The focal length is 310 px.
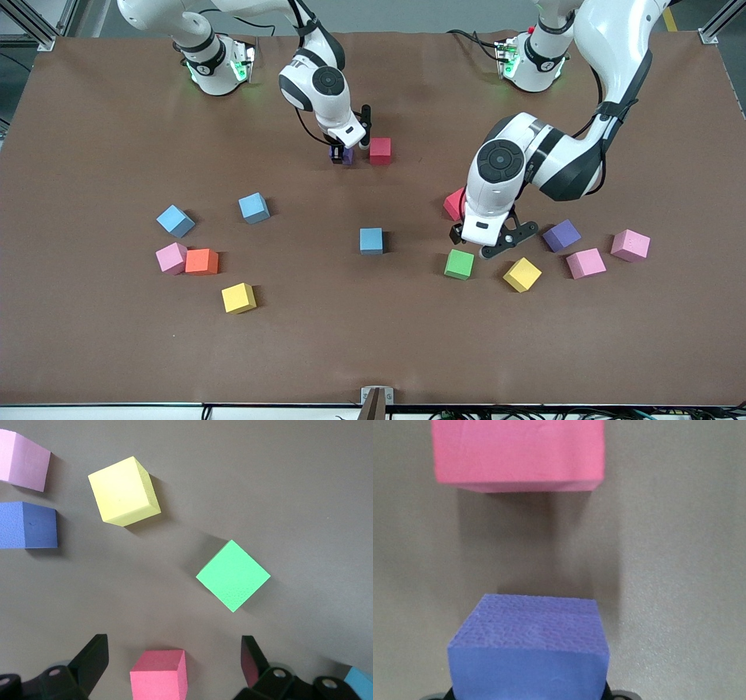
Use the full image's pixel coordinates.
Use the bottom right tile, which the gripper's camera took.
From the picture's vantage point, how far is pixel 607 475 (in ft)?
0.525

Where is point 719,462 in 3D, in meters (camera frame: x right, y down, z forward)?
(0.081, -0.049, 0.156)

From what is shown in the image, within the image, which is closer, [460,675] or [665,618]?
[460,675]

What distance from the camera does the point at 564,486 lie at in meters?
0.128

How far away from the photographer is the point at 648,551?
16.5cm

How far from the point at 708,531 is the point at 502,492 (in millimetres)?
110

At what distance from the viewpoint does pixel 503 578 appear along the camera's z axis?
0.172m

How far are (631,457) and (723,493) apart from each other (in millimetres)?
51

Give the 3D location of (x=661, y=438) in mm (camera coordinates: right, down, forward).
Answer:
(51, -61, 155)

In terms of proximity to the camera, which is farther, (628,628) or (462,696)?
(628,628)

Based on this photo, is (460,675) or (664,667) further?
(664,667)

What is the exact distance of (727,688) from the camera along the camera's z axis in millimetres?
177

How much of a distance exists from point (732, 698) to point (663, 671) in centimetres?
4.3

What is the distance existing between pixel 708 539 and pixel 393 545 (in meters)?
0.174

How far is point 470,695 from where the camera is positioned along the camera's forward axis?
0.113m

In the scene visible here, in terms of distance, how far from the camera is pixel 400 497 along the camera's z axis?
0.169 meters

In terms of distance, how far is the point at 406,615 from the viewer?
180mm
